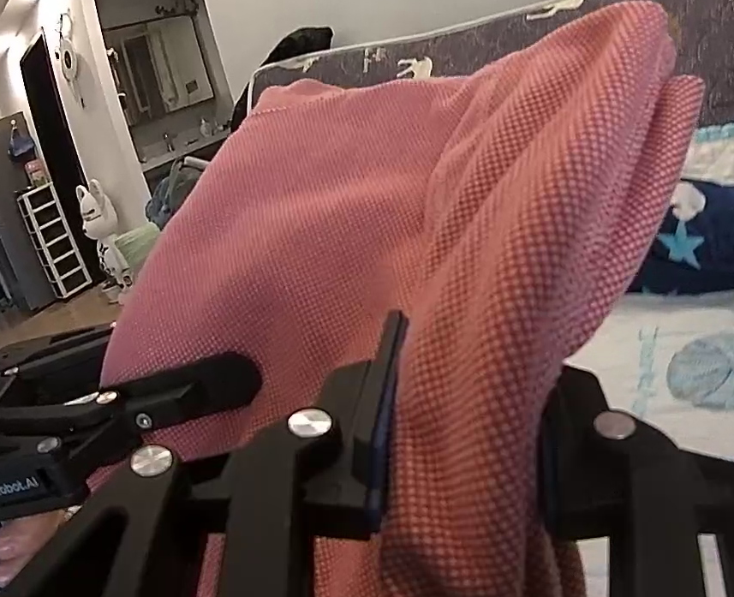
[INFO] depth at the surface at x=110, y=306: 3634 mm
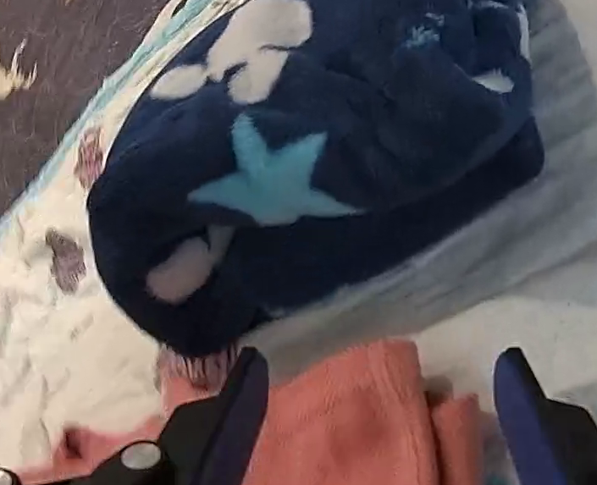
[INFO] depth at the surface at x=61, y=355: 459 mm
